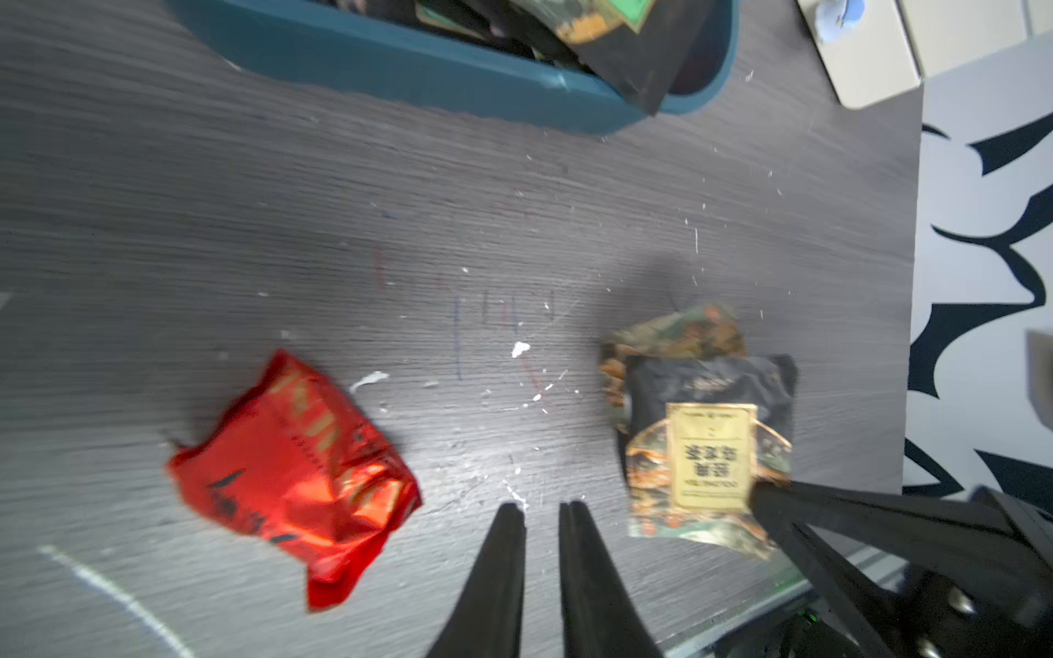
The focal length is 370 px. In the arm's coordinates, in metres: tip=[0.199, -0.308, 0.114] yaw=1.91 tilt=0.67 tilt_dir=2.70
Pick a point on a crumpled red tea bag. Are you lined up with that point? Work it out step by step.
Crumpled red tea bag: at (297, 472)
Spot straight below the gripper: (435, 428)
Offset right in the picture ~ -0.056 m
Offset up in the picture ~ 0.001 m
Picture right, in the arm's axes = (cos(yaw), sin(yaw)) = (cos(1.91), sin(1.91)) = (-0.333, 0.943)
Picture up, in the arm's axes = (-sin(yaw), cos(yaw)) = (-0.943, -0.333)
Move = offset right * picture right + offset up * picture up = -0.056 * (-0.333, 0.943) + 0.001 * (-0.943, -0.333) = (0.018, -0.053) m
Target = tip + move = (0.199, -0.308) + (0.018, -0.053) = (0.217, -0.361) m
Length of the move = sqrt(0.018**2 + (-0.053)**2) = 0.056 m
Lined up (within 0.02 m)? 0.056 >= 0.02, so no
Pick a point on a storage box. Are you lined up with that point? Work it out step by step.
Storage box: at (398, 61)
Spot straight below the gripper: (435, 428)
Offset right in the picture ~ -0.024 m
Offset up in the picture ~ 0.134 m
Picture right, in the arm's axes = (cos(yaw), sin(yaw)) = (cos(1.91), sin(1.91)) = (-0.333, 0.943)
Picture up, in the arm's axes = (-sin(yaw), cos(yaw)) = (-0.943, -0.333)
Move = offset right * picture right + offset up * picture up = -0.024 * (-0.333, 0.943) + 0.134 * (-0.943, -0.333) = (-0.118, -0.067) m
Target = tip + move = (0.199, -0.308) + (-0.118, -0.067) = (0.081, -0.375) m
Length of the move = sqrt((-0.118)**2 + (-0.067)**2) = 0.136 m
Lined up (within 0.02 m)? 0.136 >= 0.02, so no
